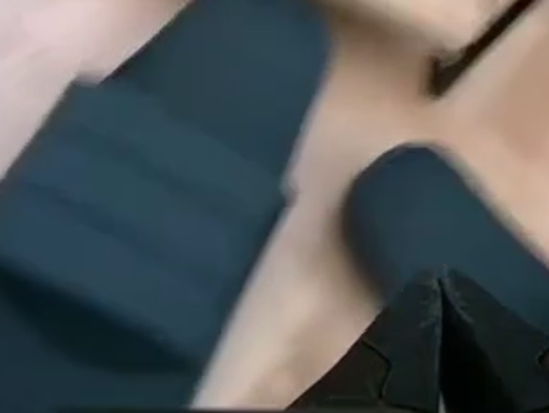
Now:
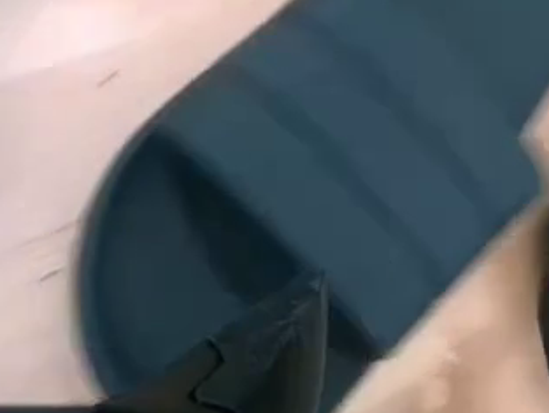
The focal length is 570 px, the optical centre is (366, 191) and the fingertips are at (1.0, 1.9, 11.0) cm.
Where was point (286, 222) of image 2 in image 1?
[90, 286]
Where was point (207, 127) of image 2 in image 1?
[6, 234]
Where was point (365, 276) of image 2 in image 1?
[165, 306]
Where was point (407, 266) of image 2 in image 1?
[197, 291]
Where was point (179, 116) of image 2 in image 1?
out of view
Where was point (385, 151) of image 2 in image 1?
[157, 208]
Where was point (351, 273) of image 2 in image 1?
[157, 309]
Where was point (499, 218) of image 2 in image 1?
[263, 230]
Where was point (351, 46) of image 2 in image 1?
[110, 136]
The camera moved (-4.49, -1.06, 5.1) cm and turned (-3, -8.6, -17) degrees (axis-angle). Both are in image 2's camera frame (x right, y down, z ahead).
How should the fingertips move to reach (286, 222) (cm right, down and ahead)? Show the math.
Same point in image 1: (90, 286)
Lens distortion: small
Corrected for the turn = (90, 286) rotated by (3, 8.6, 17) degrees = (179, 184)
Disparity in x = 179 - 286 = -107 px
Pixels from centre = 179 - 366 = -187 px
Depth = (focal length · move right - pixels from centre · move ahead) / disparity = (570 · (-4.49) - (-187) · 5.1) / (-107) = (-2559.3 - (-953.7)) / (-107) = -1605.6 / (-107) = 15.0 cm
Right of the camera = (x - centre x) · depth / focal length = (286 - 366) · 15.0 / 570 = -2.1 cm
Down from the camera = (y - centre y) · depth / focal length = (222 - 191) · 15.0 / 570 = 0.8 cm
From the fingertips = (right, down, depth) - fingertips = (-2.1, 0.8, 15.0) - (1.0, 1.9, 11.0) = (-3.1, -1.1, 4.0) cm
Would closing now pinch that exact spot? no
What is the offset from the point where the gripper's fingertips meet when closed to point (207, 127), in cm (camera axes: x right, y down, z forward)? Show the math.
Same point in image 1: (6, 234)
Lens distortion: small
Corrected for the turn = (6, 234) rotated by (3, 8.6, 17) degrees = (122, 115)
Disparity in x = 122 - 207 = -85 px
Pixels from centre = 122 - 366 = -244 px
Depth = (focal length · move right - pixels from centre · move ahead) / disparity = (570 · (-4.49) - (-244) · 5.1) / (-85) = (-2559.3 - (-1244.4)) / (-85) = -1314.9 / (-85) = 15.5 cm
Right of the camera = (x - centre x) · depth / focal length = (207 - 366) · 15.5 / 570 = -4.3 cm
Down from the camera = (y - centre y) · depth / focal length = (127 - 191) · 15.5 / 570 = -1.7 cm
From the fingertips = (right, down, depth) - fingertips = (-4.3, -1.7, 15.5) - (1.0, 1.9, 11.0) = (-5.3, -3.6, 4.5) cm
Would closing now pinch that exact spot? no
